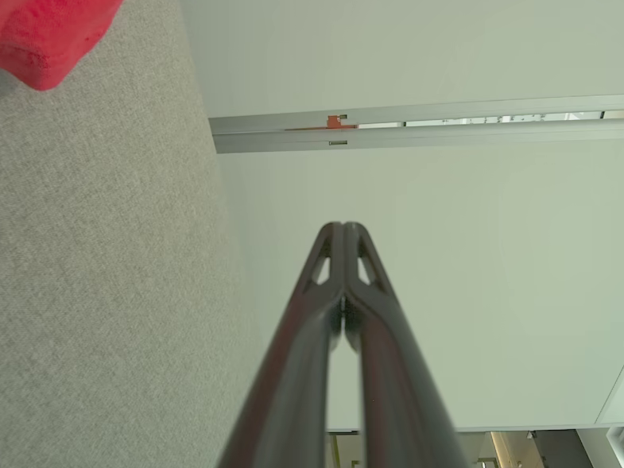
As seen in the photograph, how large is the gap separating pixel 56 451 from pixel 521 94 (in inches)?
29.24

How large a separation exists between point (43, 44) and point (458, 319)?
0.933 m

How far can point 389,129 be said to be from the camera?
69.3 cm

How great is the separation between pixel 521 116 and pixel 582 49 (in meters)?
0.136

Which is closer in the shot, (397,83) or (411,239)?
(397,83)

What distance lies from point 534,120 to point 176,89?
24.20 inches

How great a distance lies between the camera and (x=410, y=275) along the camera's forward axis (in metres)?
0.860

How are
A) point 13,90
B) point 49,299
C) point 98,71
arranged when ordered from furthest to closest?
point 98,71 > point 49,299 > point 13,90

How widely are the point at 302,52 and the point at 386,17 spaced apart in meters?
0.147

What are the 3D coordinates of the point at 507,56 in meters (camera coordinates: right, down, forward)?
(0.322, -0.294, 0.607)

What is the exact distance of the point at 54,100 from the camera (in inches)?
7.50

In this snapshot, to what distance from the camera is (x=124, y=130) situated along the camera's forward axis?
247 mm

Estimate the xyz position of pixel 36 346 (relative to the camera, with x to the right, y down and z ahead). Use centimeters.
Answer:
(-12.7, 5.2, 18.4)

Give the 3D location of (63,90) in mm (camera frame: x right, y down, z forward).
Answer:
(-127, -73, 196)

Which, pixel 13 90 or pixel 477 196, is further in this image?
pixel 477 196

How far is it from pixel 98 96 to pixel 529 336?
1006 millimetres

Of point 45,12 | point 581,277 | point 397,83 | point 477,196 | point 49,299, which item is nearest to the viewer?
point 45,12

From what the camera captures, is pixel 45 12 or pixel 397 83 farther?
pixel 397 83

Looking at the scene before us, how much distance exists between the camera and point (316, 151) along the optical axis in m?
0.730

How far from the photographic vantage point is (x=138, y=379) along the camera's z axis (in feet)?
0.859

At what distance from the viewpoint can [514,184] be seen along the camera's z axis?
724 millimetres

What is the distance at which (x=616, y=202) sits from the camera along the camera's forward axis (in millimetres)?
723

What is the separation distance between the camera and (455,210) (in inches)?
30.18
